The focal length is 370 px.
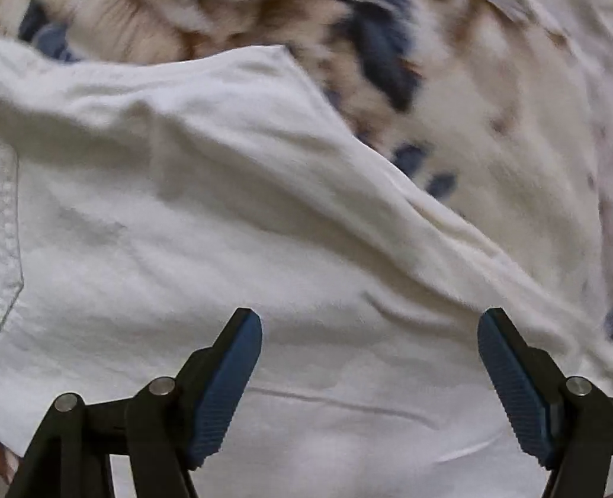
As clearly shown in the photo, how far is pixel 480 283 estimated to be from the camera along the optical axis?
0.17 metres

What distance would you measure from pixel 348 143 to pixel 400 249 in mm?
52

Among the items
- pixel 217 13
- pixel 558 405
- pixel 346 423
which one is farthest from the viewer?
pixel 346 423

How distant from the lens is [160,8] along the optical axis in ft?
0.43

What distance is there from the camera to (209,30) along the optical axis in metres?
0.14

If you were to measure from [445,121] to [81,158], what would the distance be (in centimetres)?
16.9

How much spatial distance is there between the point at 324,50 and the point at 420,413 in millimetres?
192

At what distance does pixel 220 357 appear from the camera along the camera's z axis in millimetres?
94

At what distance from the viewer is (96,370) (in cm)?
15.3

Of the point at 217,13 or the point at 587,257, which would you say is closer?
the point at 217,13

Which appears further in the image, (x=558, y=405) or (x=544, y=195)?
(x=544, y=195)

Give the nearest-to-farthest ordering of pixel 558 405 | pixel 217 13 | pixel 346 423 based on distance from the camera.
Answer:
pixel 558 405, pixel 217 13, pixel 346 423

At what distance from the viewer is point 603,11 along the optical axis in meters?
0.15

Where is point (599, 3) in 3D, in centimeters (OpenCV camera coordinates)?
(20.2, -17.4, 14.8)

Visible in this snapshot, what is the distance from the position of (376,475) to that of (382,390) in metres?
0.06

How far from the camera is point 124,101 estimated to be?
12.9 cm

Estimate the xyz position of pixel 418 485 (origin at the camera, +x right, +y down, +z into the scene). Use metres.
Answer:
(0.063, 0.152, 0.187)

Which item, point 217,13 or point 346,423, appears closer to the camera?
point 217,13

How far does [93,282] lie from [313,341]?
10.6cm

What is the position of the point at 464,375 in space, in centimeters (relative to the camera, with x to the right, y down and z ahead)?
(8.4, 7.2, 17.9)

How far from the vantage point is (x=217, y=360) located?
0.09 metres

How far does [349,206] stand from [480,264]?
7.4cm

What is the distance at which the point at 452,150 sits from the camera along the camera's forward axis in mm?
158
